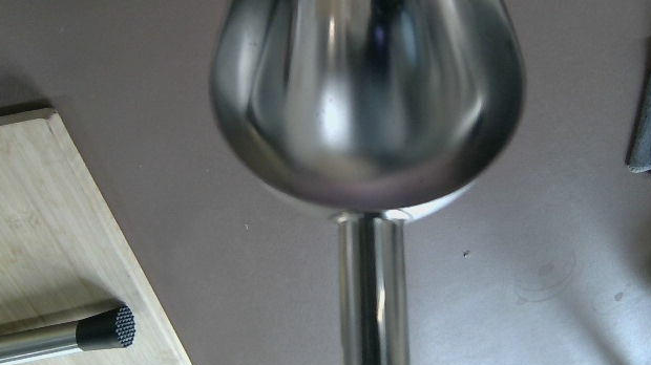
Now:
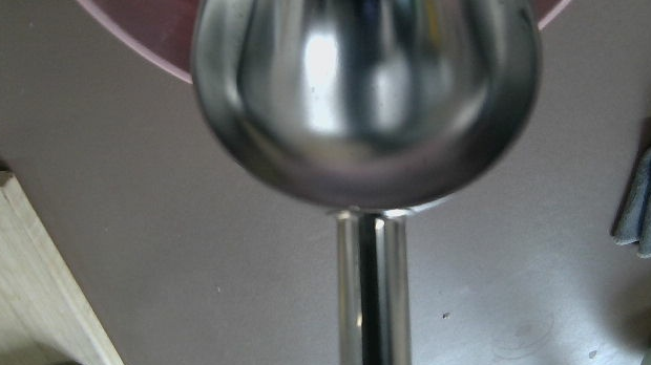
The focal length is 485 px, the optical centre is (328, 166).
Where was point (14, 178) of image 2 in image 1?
[57, 114]
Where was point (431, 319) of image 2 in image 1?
[452, 257]
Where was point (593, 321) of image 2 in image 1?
[616, 259]
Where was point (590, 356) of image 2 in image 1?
[616, 298]
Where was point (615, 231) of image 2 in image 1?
[630, 158]
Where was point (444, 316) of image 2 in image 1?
[465, 254]
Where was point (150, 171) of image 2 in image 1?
[178, 105]
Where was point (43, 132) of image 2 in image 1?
[82, 69]
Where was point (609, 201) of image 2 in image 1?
[621, 127]
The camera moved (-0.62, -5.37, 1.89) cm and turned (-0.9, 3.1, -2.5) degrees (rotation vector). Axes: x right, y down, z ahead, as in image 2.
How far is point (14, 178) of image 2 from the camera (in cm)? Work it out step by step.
In image 1: (57, 114)
Lens distortion: small
With the camera's turn undone = (57, 114) rotated by (0.9, -3.1, 2.5) degrees = (24, 92)
Parallax in y = 92 - 178 = -86 px
Pixels from centre = 92 - 166 = -74 px
Depth = (focal length × move down - pixels from centre × move ahead) / parallax = (485 × (-5.37) - (-74) × 1.89) / (-86) = (-2604.45 - (-139.86)) / (-86) = -2464.59 / (-86) = 28.7 cm
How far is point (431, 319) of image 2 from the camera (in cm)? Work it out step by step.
In image 1: (452, 257)
Lens distortion: small
With the camera's turn undone = (452, 257) rotated by (0.9, -3.1, 2.5) degrees = (420, 253)
Parallax in y = 253 - 319 = -66 px
Pixels from centre = 253 - 166 = 87 px
Depth = (focal length × move down - pixels from centre × move ahead) / parallax = (485 × (-5.37) - 87 × 1.89) / (-66) = (-2604.45 - 164.43) / (-66) = -2768.88 / (-66) = 42.0 cm
